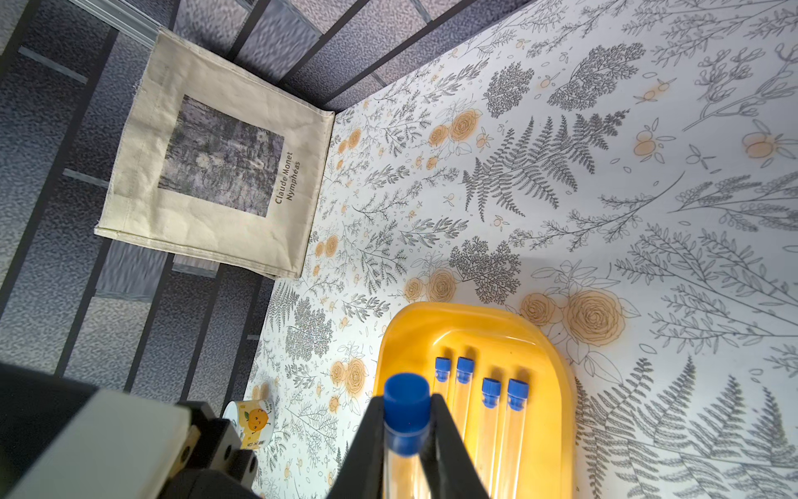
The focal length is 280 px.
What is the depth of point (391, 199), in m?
0.421
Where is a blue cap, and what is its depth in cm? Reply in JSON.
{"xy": [516, 387], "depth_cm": 22.3}
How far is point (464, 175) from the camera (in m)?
0.336
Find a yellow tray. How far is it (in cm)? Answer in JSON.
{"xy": [430, 329], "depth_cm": 28.3}
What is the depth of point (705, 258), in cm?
18.1
